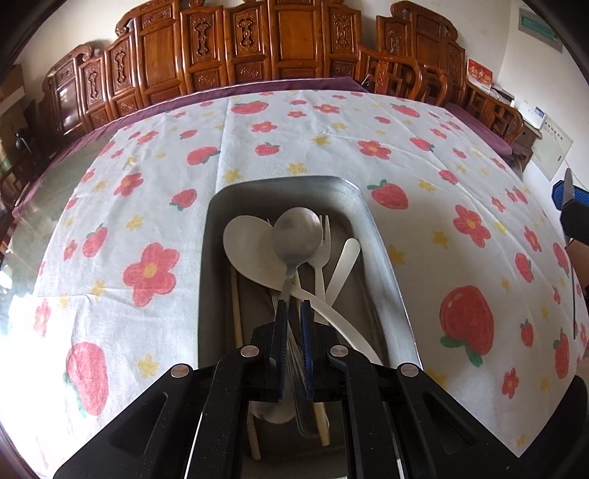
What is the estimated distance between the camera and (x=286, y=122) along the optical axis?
0.35 m

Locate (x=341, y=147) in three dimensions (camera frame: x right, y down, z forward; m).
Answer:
(0.070, -0.152, 0.307)

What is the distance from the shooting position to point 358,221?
0.603 feet

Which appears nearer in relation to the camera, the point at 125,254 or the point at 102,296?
the point at 102,296

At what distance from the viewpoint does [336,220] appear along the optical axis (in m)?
0.22

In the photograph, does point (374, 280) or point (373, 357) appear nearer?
point (373, 357)

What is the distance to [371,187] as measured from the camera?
0.26m

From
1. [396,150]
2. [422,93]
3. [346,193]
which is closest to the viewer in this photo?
[346,193]

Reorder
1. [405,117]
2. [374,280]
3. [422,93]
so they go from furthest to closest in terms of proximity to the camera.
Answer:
[422,93] → [405,117] → [374,280]

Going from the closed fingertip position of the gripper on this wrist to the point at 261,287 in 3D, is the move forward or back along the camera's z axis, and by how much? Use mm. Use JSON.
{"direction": "forward", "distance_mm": 53}

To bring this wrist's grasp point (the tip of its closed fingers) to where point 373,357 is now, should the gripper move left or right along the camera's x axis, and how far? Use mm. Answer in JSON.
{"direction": "right", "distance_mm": 52}

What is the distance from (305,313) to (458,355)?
6.33 inches

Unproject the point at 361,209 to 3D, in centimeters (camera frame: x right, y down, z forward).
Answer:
(5.4, -3.3, 17.4)

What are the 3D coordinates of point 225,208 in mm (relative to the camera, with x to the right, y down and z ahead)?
(-57, -35, 179)

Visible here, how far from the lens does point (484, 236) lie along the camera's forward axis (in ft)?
0.73

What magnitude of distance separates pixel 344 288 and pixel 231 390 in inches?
5.55

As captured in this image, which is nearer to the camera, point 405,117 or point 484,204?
point 484,204

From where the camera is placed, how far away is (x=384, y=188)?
0.26m

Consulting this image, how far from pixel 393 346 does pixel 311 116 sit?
39.9cm

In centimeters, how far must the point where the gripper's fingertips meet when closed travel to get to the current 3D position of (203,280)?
5.8

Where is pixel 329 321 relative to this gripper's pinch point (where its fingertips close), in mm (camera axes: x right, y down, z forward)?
(23, 11, 10)

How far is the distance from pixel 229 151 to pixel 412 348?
323mm

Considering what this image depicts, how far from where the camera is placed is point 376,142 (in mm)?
325

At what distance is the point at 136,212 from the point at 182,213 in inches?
2.93

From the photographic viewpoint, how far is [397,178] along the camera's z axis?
272 mm

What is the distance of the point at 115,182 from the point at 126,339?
0.27 m

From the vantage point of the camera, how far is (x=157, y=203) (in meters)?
0.24
